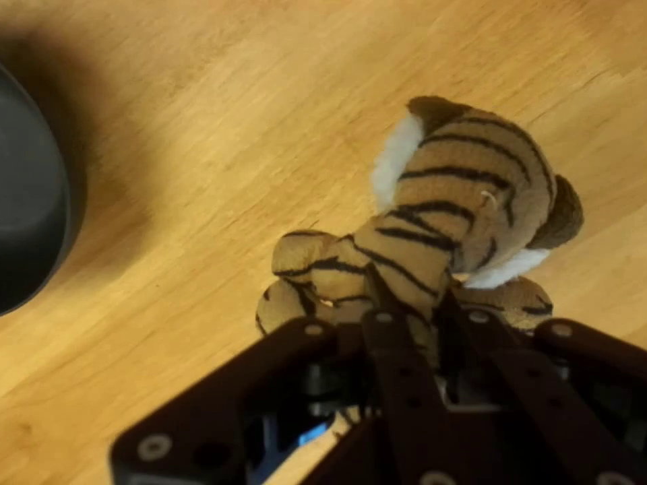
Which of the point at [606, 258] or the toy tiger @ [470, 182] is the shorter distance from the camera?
The toy tiger @ [470, 182], I think.
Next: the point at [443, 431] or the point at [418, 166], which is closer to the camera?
The point at [443, 431], I think.
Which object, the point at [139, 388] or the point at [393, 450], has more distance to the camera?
That would be the point at [139, 388].
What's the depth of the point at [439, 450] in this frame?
Close to 7.5 centimeters.
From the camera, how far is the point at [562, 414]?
Depth: 8.6 centimeters.
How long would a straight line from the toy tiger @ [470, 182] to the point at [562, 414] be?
7.3 centimeters or so.
